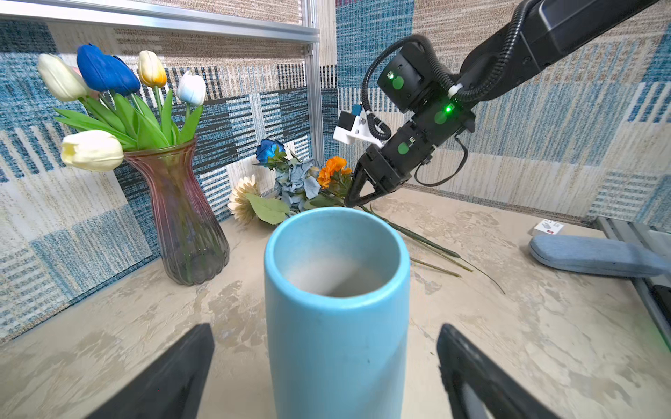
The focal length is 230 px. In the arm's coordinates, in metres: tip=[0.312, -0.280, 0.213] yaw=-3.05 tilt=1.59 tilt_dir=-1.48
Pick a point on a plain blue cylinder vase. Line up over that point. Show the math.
Plain blue cylinder vase: pixel (336, 255)
Where the gripper would land: (320, 338)
Offset right in the picture ~ 0.010 m
Offset up in the picture ~ 0.064 m
Picture right, in the arm's axes = (cos(yaw), sin(yaw)) = (cos(-3.05), sin(-3.05)) = (-0.996, -0.091)
Picture up, in the arm's axes = (-sin(yaw), cos(yaw)) = (0.091, -0.996)
Move = offset right * picture right + offset up * picture up = 0.010 * (-0.996, -0.091) + 0.064 * (0.091, -0.996) = (-0.004, -0.065) m
Goal = tip + move = (0.312, -0.280) + (-0.004, -0.065) = (0.308, -0.345) m
Length of the move = sqrt((-0.004)**2 + (-0.065)**2) = 0.065 m
Lined up before the move (within 0.02 m)? 0.065 >= 0.02, so no
